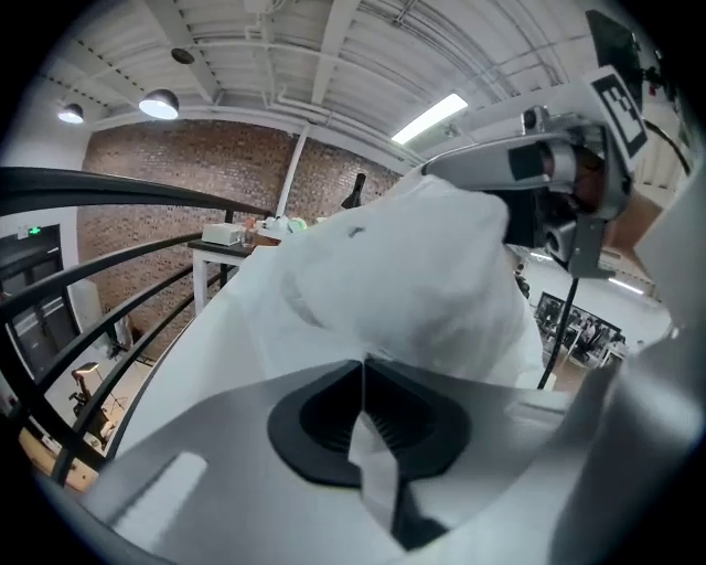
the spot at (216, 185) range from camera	2.0 m
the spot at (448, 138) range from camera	1.7 m
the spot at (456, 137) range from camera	1.6 m
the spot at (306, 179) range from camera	2.5 m
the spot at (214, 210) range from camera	2.1 m
